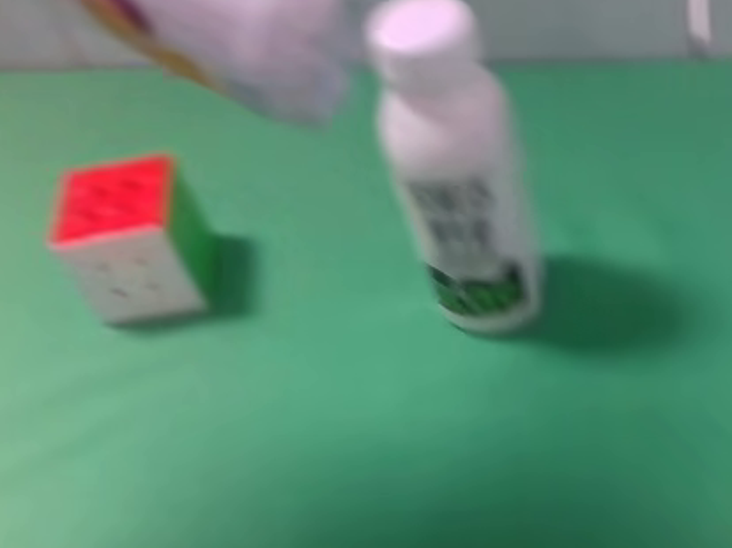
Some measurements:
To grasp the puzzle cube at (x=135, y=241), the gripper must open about 7 cm.
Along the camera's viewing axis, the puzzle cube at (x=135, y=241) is 50 cm out.
